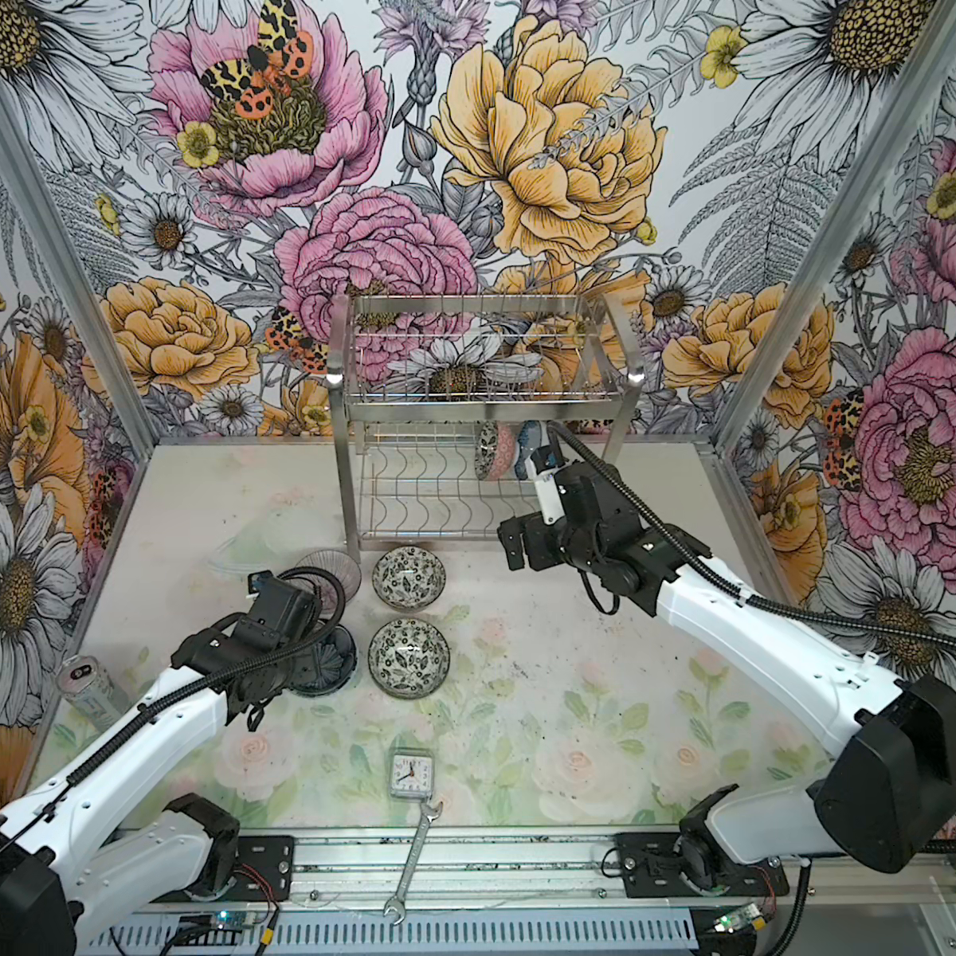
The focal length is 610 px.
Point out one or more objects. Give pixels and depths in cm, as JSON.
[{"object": "small square white clock", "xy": [413, 767], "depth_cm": 81.4}, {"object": "silver metal wrench", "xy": [427, 816], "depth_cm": 79.0}, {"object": "aluminium base rail", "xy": [327, 895], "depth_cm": 74.3}]
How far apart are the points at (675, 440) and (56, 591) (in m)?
1.194
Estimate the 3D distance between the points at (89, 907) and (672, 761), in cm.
71.9
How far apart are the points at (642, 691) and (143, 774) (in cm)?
71.1
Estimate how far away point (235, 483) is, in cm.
116.8
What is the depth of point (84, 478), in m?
1.031
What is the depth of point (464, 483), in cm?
111.8
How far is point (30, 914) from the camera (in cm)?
38.1
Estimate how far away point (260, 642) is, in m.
0.630
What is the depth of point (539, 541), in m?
0.743
